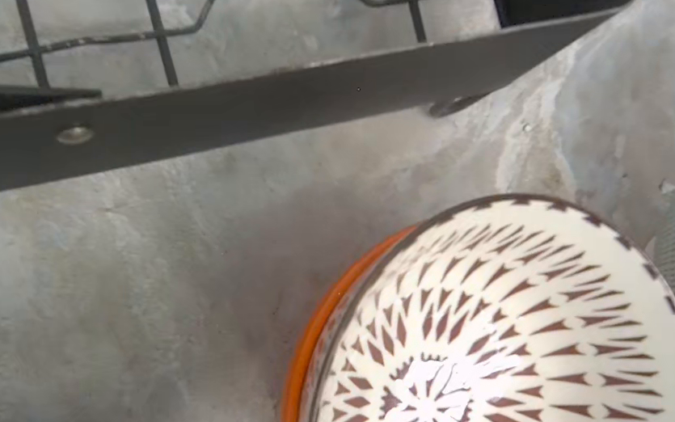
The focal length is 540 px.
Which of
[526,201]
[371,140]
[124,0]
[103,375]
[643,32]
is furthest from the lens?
[643,32]

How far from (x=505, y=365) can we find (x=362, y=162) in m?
0.08

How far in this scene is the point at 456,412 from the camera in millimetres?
181

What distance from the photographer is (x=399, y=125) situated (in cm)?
22.1

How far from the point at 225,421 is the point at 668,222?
0.18 m

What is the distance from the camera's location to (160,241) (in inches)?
7.05

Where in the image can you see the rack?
(254,97)

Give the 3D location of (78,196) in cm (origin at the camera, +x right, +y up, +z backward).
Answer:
(-8.6, 0.4, -17.1)

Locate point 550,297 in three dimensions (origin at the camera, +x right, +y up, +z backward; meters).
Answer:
(0.063, -0.026, -0.173)

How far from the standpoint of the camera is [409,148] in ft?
0.73

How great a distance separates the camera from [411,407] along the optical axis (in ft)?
0.58

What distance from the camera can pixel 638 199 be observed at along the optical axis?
0.859 ft

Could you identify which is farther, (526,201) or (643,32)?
(643,32)

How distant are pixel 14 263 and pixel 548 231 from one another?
158mm

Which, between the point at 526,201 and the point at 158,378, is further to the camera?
the point at 158,378

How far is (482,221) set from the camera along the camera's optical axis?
14.5 cm

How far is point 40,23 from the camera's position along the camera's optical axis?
0.17m
